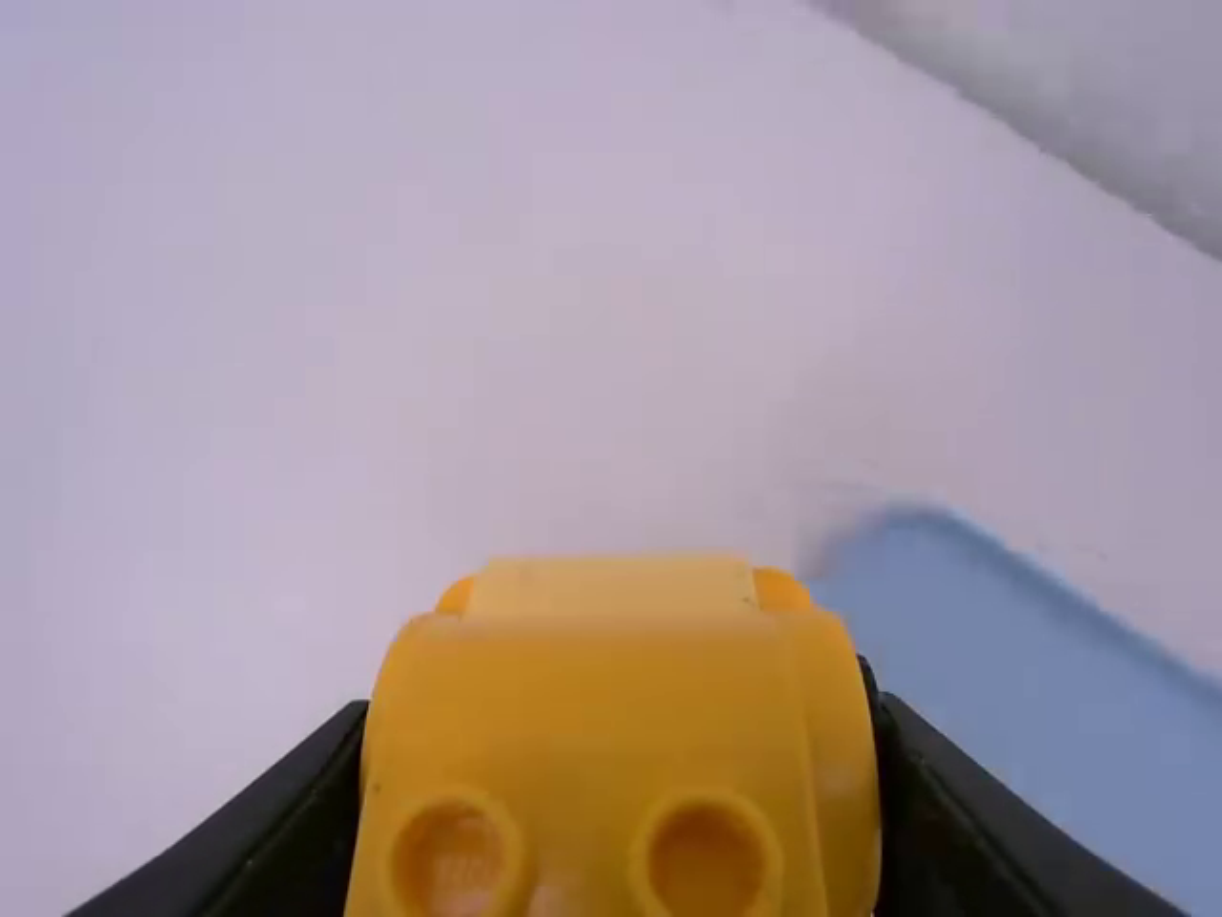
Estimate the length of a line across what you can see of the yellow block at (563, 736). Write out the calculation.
Real size ≈ 5.0 cm
Edge pixels: (365, 736), (869, 736)
Size in the image = 869 − 365 = 504 px
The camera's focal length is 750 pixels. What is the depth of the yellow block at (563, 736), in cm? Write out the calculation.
Depth = focal length × real size ÷ size in the image = 750 × 5.0 ÷ 504 = 7.4 cm
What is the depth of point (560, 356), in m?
0.250
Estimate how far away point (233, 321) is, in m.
0.234
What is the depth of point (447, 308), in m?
0.248
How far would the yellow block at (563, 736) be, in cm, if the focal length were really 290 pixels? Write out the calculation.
Depth = focal length × real size ÷ size in the image = 290 × 5.0 ÷ 504 = 2.9 cm
